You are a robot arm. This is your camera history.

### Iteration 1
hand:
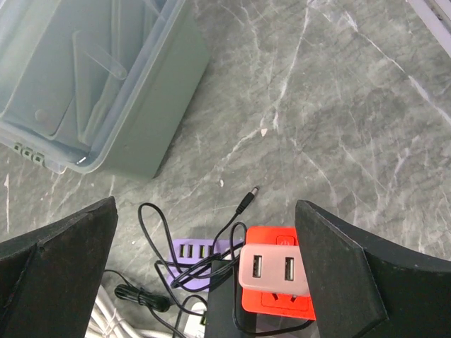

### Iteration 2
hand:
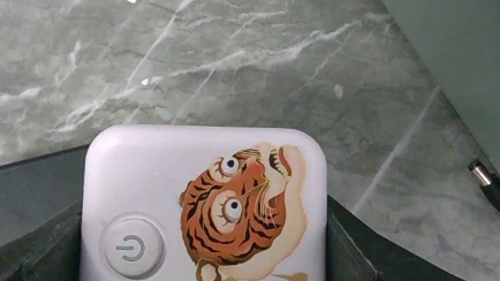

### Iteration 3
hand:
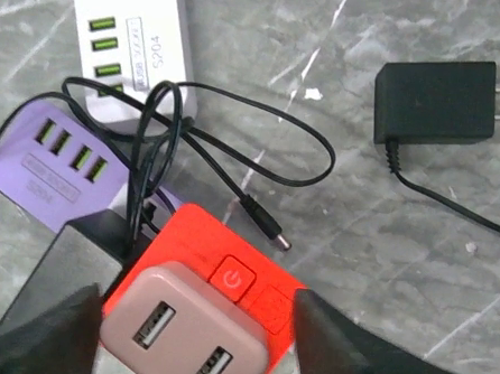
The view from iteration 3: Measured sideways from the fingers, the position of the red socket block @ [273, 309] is 2.5 cm right.
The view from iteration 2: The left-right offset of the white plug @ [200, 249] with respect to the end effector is 0.1 cm left.
